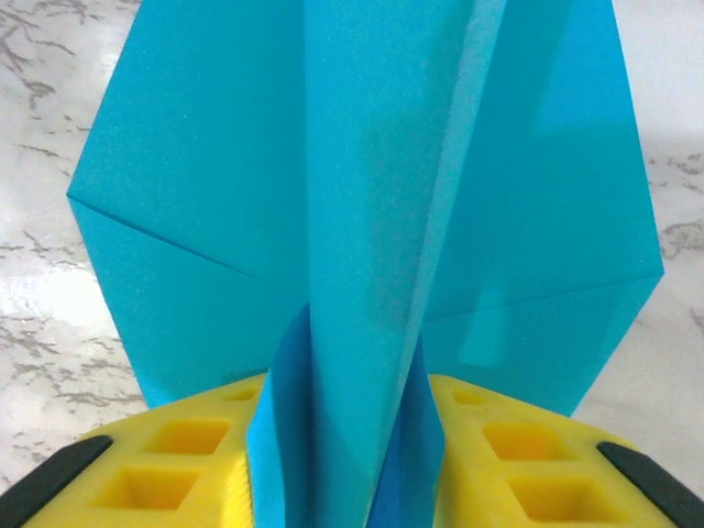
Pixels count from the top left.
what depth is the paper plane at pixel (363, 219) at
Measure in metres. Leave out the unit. 0.072
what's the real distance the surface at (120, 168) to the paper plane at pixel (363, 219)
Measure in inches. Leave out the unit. 2.1
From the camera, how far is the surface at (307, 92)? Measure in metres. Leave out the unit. 0.086
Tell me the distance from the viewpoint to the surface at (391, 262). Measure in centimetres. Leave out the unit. 7.2
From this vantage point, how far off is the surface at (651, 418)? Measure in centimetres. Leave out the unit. 9.9
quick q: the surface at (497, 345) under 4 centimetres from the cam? no
